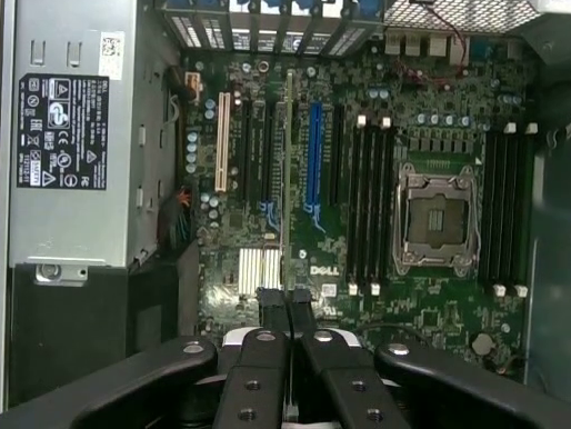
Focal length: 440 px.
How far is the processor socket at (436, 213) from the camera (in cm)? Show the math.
Actual size ≈ 8.2 cm
Endpoints: (435, 266), (438, 176)
Size in pixels = √((438 - 435)² + (266 - 176)²) = 90 px
Depth = focal length · actual size / size in pixels = 440 · 8.2 / 90 = 40.1 cm
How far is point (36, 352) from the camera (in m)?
0.245
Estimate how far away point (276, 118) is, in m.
0.392
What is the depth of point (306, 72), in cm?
39.4
